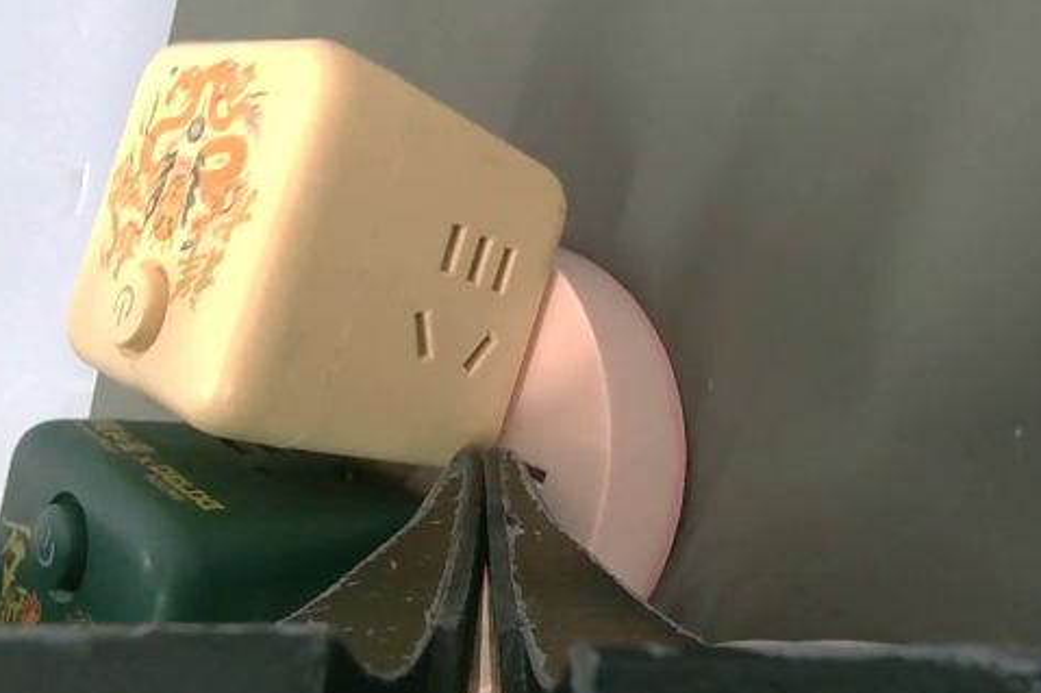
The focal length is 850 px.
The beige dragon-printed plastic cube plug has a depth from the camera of 5 inches.
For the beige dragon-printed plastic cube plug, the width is 3 inches.
